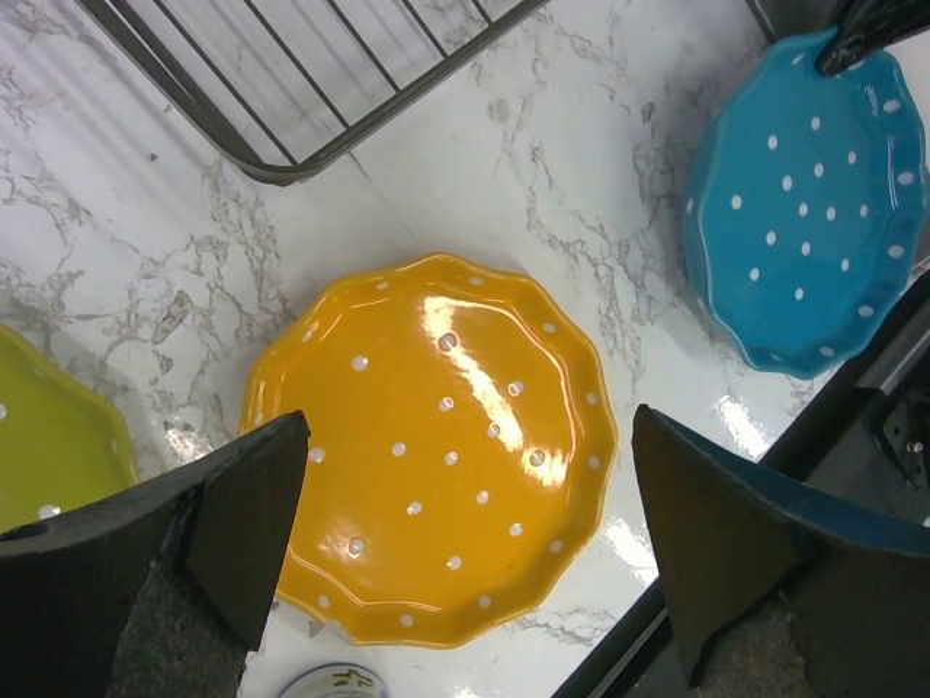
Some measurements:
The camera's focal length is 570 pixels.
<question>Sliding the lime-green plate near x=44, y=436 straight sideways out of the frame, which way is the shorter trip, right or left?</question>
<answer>left</answer>
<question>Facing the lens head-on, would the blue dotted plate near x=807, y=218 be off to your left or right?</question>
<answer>left</answer>
